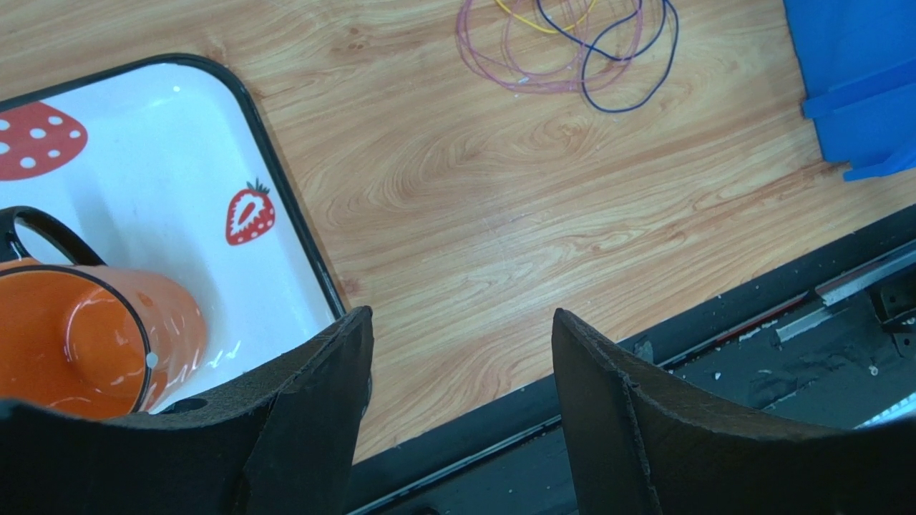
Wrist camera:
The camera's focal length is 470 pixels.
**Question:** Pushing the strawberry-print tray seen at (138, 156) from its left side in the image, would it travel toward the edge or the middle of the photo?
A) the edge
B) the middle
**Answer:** B) the middle

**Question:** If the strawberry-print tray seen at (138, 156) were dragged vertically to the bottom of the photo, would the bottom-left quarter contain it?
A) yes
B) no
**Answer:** A) yes

